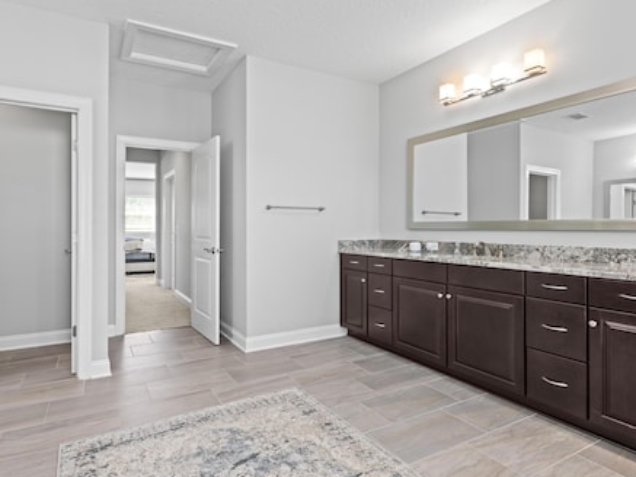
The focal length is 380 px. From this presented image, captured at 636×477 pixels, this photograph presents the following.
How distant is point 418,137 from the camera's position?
390 centimetres

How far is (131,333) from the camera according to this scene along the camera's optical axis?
3.91 meters

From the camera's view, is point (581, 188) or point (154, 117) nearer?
point (581, 188)

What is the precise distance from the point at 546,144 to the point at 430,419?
214 cm

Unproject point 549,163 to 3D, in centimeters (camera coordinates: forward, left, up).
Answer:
(304, -166, 56)

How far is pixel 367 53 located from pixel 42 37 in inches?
105

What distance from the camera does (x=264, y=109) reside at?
3547 millimetres

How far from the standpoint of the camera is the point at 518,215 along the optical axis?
125 inches

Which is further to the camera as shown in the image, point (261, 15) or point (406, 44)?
point (406, 44)

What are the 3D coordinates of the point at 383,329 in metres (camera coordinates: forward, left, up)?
(3.59, -0.56, -0.81)

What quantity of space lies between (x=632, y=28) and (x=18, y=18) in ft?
13.2

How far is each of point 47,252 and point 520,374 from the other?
158 inches

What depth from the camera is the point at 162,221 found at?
7134 millimetres

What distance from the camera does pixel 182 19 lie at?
108 inches

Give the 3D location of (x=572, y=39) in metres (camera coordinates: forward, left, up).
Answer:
(2.81, -1.70, 1.36)

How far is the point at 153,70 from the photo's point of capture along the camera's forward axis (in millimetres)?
3599

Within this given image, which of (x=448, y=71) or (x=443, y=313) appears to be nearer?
(x=443, y=313)

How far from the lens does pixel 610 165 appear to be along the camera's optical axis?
271cm

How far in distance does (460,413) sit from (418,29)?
112 inches

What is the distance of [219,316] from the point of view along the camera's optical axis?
12.4 ft

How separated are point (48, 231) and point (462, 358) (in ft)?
12.4
